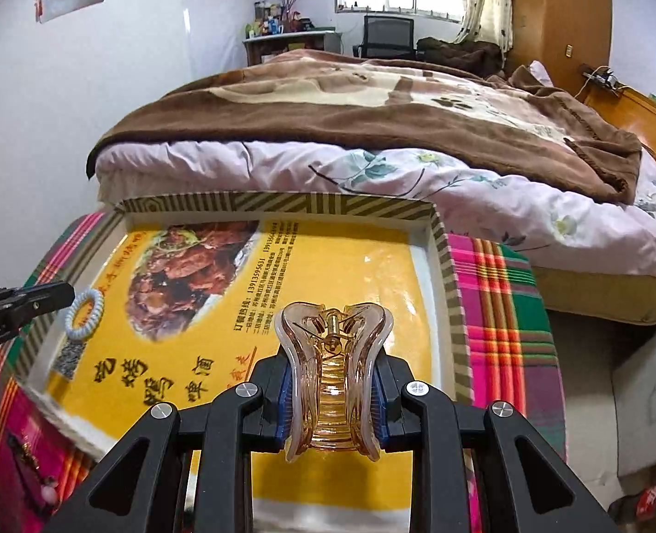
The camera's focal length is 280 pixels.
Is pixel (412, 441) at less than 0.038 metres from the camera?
No
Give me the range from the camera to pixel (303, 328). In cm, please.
Around 10 centimetres
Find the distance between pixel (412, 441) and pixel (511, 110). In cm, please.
Around 122 centimetres
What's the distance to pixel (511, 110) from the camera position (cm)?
Around 81 centimetres
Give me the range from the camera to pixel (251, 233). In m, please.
Around 0.25 metres
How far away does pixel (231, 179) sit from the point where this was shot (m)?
Around 0.50 metres
